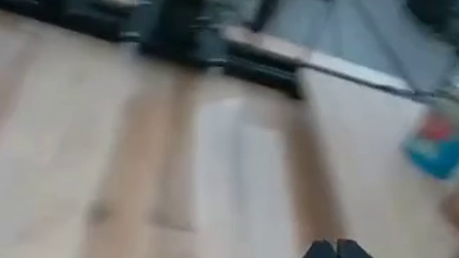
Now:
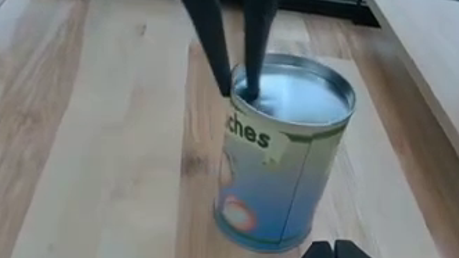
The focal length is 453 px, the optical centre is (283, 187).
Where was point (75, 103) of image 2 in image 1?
[0, 141]
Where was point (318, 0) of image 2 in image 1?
[259, 71]
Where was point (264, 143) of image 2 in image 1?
moved
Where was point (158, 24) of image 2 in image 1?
[100, 72]
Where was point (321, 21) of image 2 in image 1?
[258, 91]
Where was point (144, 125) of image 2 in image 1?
[63, 171]
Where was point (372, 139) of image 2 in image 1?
[276, 209]
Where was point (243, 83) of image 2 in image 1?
moved
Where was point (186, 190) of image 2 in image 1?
[88, 239]
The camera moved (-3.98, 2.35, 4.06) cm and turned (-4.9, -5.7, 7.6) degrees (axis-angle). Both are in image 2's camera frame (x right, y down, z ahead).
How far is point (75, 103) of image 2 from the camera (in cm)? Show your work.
Same point in image 1: (0, 141)
Lens distortion: small
Without the rotation = (0, 141) rotated by (4.9, 5.7, -7.6) degrees = (51, 139)
Parallax in y = 139 - 103 = 36 px
Pixels from centre = 139 - 187 = -48 px
Depth = (focal length × move down - pixels from centre × move ahead) / parallax = (453 × 2.35 - (-48) × 4.06) / 36 = (1064.55 - (-194.88)) / 36 = 1259.43 / 36 = 35.0 cm
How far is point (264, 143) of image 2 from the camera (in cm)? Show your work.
Same point in image 1: it moved, so can't triangulate
Depth by eye ≈ 23.0 cm
